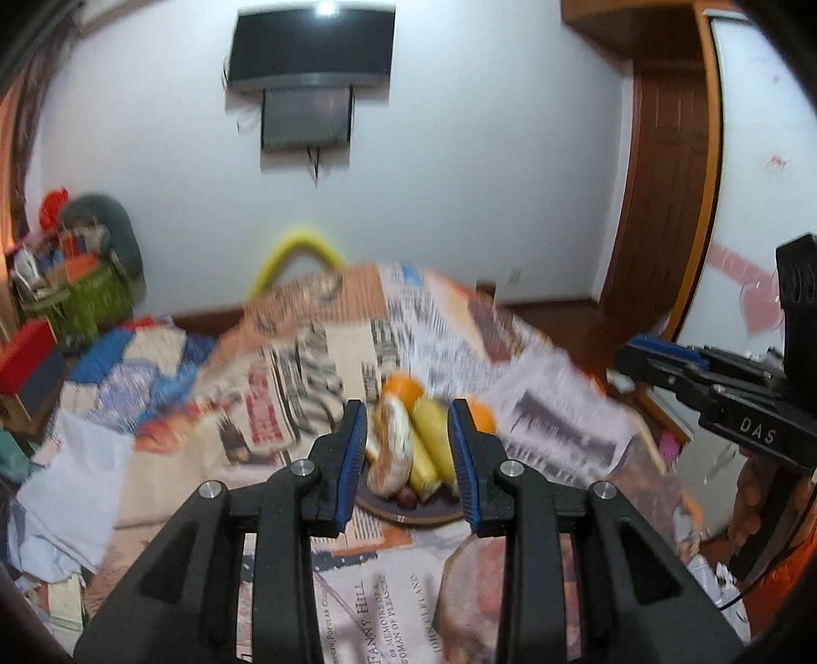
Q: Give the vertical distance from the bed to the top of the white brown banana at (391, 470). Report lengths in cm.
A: 8.2
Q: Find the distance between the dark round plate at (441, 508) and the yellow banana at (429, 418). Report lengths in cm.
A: 9.7
